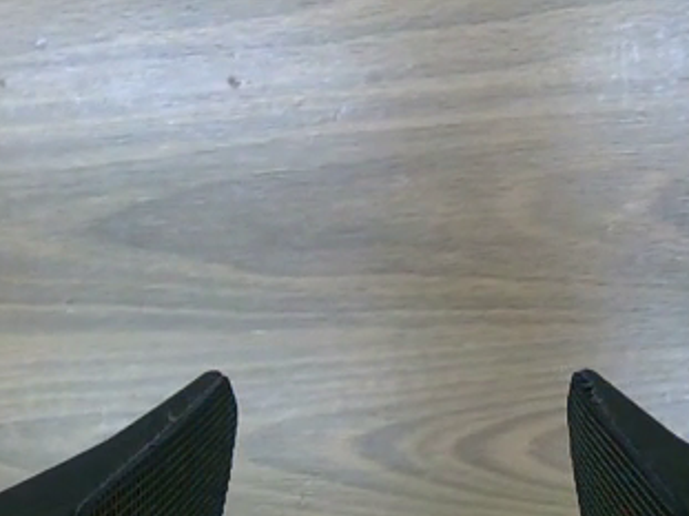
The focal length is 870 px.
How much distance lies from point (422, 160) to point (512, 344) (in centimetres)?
5.7

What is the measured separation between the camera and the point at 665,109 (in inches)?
8.85

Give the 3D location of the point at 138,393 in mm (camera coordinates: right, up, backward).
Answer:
(-61, -40, -264)

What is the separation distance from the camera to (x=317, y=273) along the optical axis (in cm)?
24.9

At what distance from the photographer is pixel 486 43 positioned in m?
0.23

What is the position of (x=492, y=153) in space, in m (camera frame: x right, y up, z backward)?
(0.041, 0.028, -0.235)

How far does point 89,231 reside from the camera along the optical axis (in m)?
0.26

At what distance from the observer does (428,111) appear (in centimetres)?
23.7

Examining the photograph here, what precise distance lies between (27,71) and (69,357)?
3.28 inches

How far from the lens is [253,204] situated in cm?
25.0

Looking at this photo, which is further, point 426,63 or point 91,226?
point 91,226

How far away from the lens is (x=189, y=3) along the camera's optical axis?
24.5 centimetres

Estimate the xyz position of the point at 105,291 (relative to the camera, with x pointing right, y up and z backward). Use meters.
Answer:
(-0.069, -0.010, -0.261)

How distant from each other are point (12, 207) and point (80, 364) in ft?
0.16

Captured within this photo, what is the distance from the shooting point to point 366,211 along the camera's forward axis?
24.4 cm

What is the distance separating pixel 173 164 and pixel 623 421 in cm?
16.9

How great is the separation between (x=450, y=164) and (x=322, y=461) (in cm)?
9.4

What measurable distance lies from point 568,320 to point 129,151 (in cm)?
13.2

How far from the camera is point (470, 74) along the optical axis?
233mm
